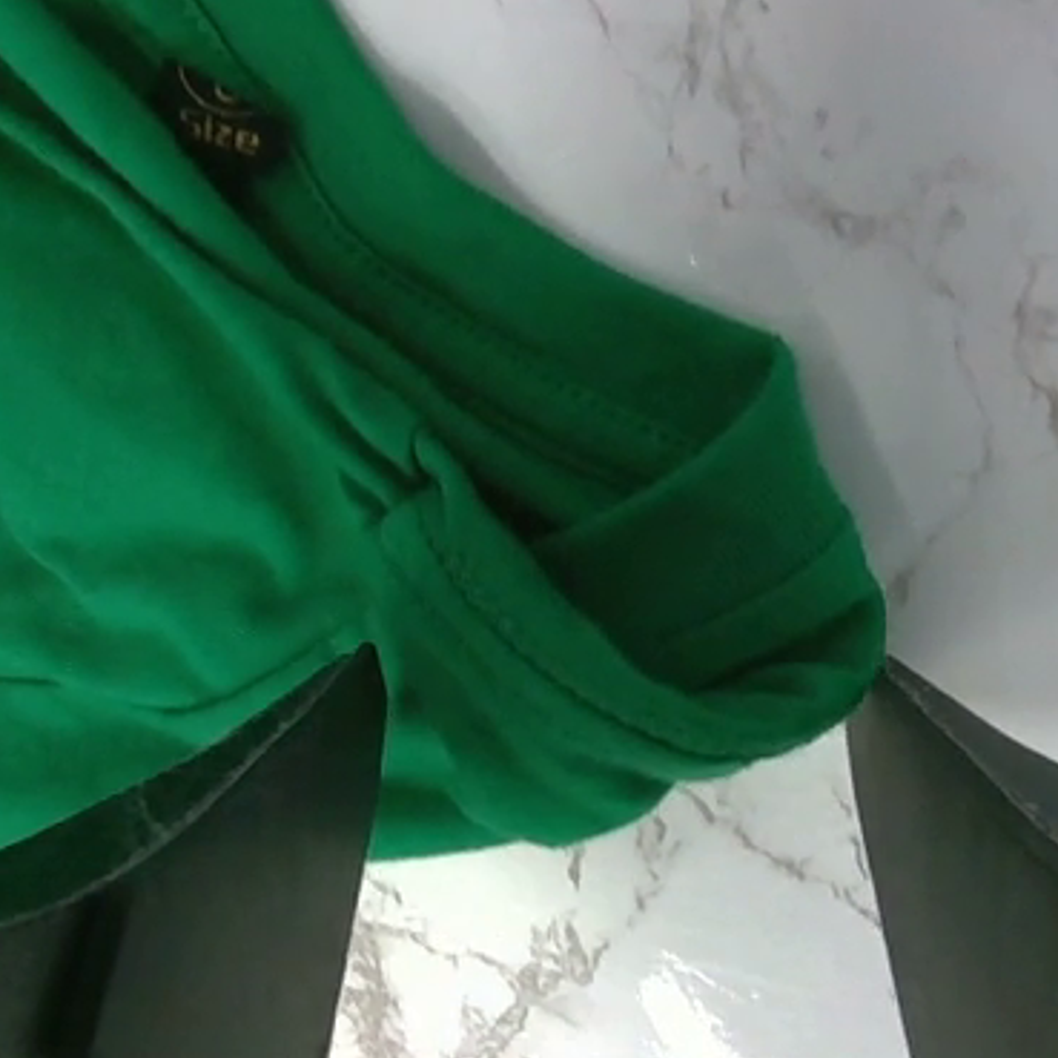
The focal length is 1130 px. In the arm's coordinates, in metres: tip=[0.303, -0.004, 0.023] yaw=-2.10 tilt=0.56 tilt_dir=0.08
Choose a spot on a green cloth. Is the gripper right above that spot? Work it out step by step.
Green cloth: at (107, 431)
Spot straight below the gripper: (614, 683)
Error right in the picture: about -0.073 m
Error up in the picture: about 0.029 m
Picture right, in the arm's axes = (cos(yaw), sin(yaw)) = (cos(-2.10), sin(-2.10)) = (-0.505, -0.863)
Picture up, in the arm's axes = (-sin(yaw), cos(yaw)) = (0.863, -0.505)
Move = error right * picture right + error up * picture up = -0.073 * (-0.505, -0.863) + 0.029 * (0.863, -0.505) = (0.062, 0.048) m
Goal = tip + move = (0.303, -0.004) + (0.062, 0.048) = (0.365, 0.044) m
Distance to move = sqrt(0.062^2 + 0.048^2) = 0.078 m
Lined up (within 0.02 m)? 0.078 >= 0.02, so no
